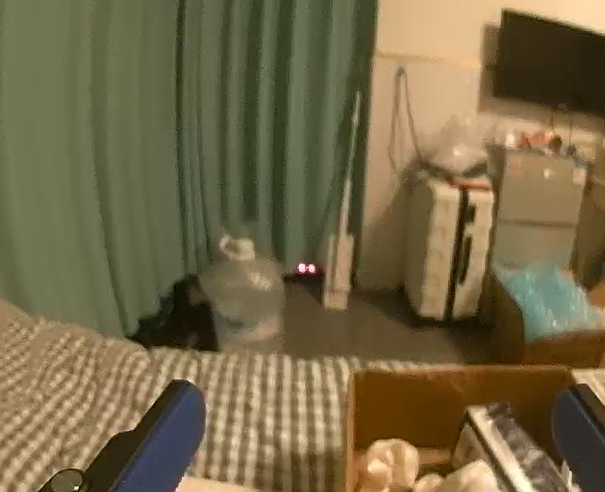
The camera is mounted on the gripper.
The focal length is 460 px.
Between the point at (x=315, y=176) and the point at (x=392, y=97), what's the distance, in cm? 53.4 centimeters
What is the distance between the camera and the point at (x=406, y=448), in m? 0.339 meters
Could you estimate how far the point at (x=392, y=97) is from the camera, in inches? 78.8 inches
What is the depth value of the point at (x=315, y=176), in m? 2.212 meters
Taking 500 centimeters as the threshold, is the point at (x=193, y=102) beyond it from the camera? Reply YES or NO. NO
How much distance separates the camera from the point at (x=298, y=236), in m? 2.313 meters
